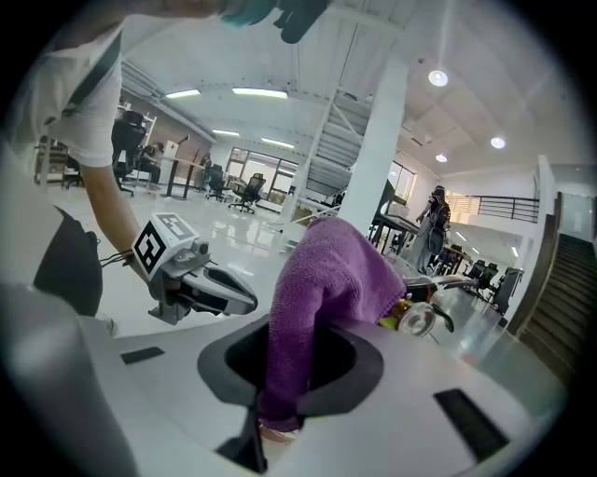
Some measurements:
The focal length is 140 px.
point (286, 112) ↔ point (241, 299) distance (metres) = 4.4
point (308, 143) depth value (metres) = 4.3
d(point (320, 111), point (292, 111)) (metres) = 0.8
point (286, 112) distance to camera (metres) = 2.9
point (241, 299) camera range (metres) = 0.2
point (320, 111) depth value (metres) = 2.5
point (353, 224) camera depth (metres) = 1.1
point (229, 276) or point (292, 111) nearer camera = point (229, 276)
